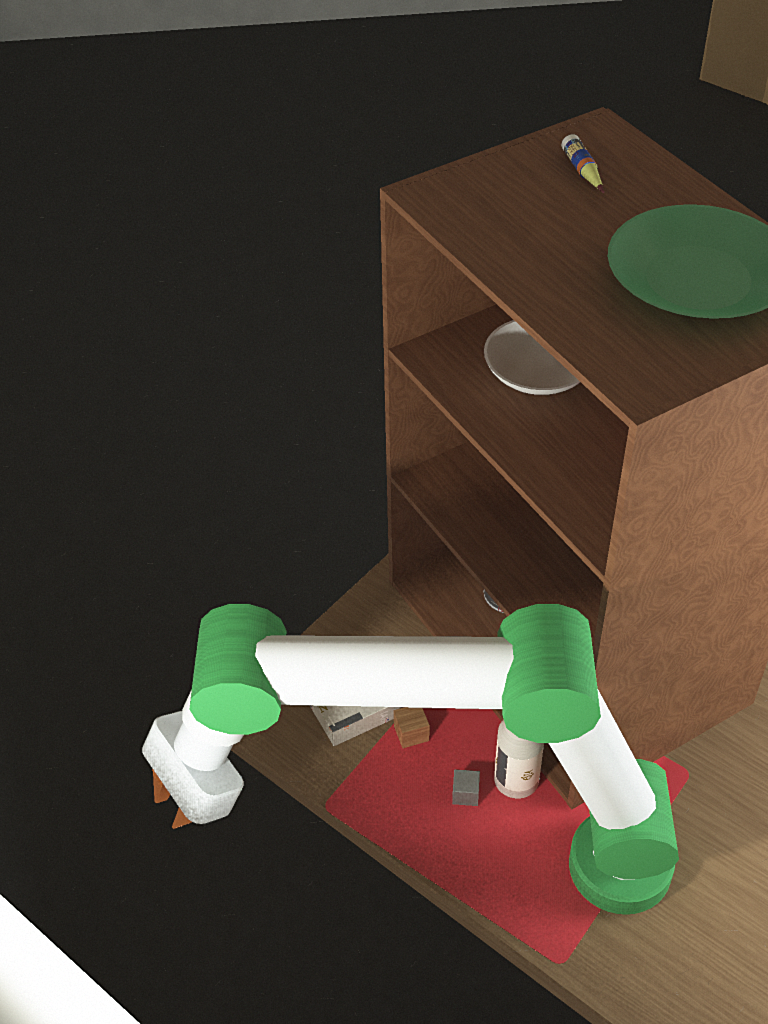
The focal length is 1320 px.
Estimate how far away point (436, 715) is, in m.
1.523
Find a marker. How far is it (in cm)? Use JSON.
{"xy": [582, 160], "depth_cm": 123.0}
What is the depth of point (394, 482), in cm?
150.7
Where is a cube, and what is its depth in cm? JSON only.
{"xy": [466, 787], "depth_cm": 142.7}
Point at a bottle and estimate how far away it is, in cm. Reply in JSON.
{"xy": [517, 764], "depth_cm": 139.8}
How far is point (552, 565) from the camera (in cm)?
141.4
